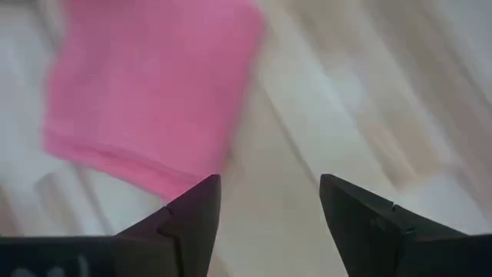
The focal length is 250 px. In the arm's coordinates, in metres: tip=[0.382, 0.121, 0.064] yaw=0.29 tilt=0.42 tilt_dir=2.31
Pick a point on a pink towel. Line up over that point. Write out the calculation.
Pink towel: at (146, 91)
Going straight down, the gripper lands at: (281, 166)
Offset right in the image: about -0.109 m
Offset up in the image: about 0.060 m
Image right, in the arm's axes = (cos(yaw), sin(yaw)) = (cos(0.29), sin(0.29)) = (0.958, 0.286)
Image up, in the arm's axes = (-sin(yaw), cos(yaw)) = (-0.286, 0.958)
Move = offset right * image right + offset up * image up = -0.109 * (0.958, 0.286) + 0.060 * (-0.286, 0.958) = (-0.122, 0.026) m
Target = tip + move = (0.382, 0.121) + (-0.122, 0.026) = (0.260, 0.147) m
Distance to move = sqrt((-0.122)^2 + 0.026^2) = 0.125 m
Lined up already (within 0.02 m)? 0.125 >= 0.02, so no
